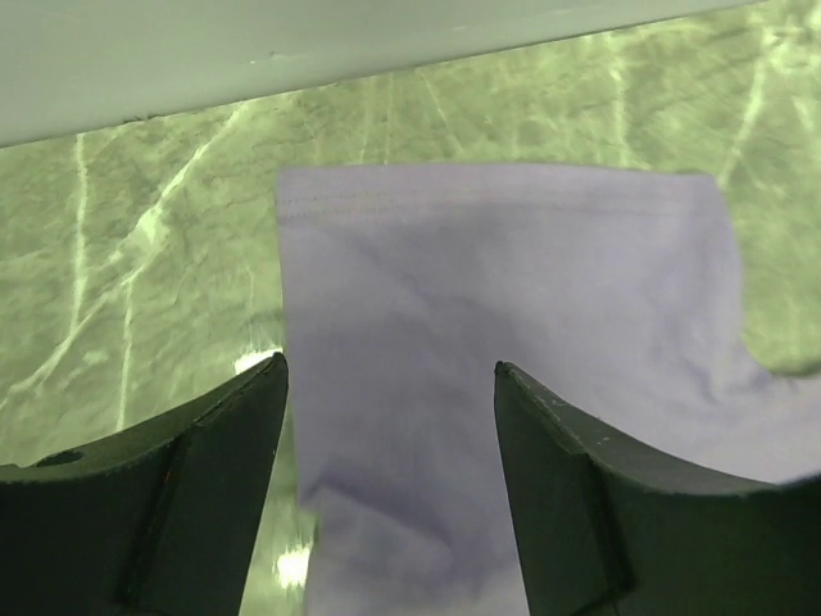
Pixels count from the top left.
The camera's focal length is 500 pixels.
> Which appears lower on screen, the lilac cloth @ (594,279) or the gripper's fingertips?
The gripper's fingertips are lower in the picture.
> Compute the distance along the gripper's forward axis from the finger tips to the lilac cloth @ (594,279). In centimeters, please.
Around 6.8 cm to go.
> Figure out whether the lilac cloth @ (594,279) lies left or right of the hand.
Right.
